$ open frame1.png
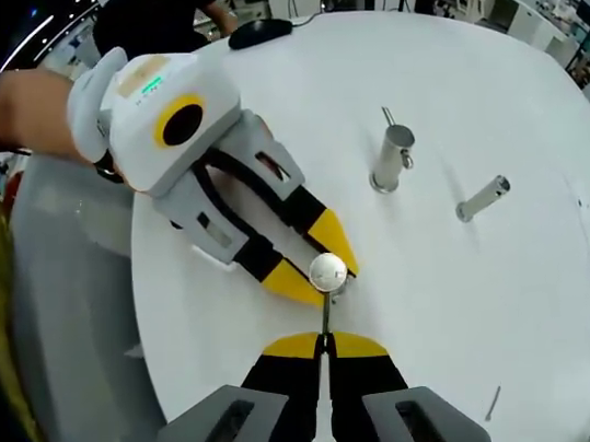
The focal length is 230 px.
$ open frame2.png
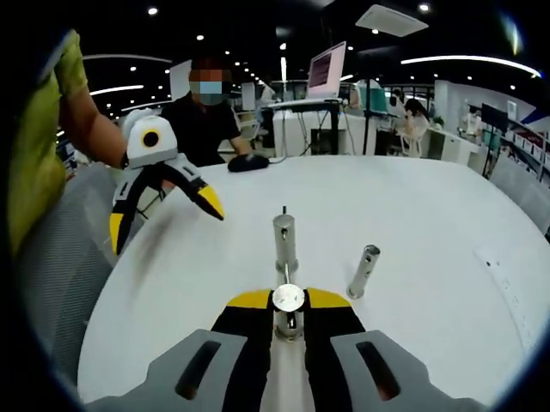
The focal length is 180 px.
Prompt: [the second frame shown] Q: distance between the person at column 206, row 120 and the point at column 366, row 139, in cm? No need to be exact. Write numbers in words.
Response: one hundred fifty-three centimetres

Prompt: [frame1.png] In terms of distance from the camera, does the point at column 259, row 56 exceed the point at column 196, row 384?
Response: yes

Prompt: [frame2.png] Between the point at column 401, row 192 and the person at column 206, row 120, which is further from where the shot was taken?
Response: the person at column 206, row 120

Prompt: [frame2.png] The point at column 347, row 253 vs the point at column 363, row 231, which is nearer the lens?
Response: the point at column 347, row 253

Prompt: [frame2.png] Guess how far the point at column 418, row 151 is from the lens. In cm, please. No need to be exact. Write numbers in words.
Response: one hundred sixty-eight centimetres

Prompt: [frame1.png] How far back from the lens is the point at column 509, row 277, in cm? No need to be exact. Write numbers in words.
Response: fourteen centimetres

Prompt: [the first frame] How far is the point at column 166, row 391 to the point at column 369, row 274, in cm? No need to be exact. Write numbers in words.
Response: twenty-three centimetres

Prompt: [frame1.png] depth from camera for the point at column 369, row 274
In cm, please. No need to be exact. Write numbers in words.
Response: seventeen centimetres

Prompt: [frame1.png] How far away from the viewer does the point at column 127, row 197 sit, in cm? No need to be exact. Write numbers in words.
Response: twenty-five centimetres

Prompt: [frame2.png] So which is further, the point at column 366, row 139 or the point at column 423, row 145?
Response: the point at column 423, row 145

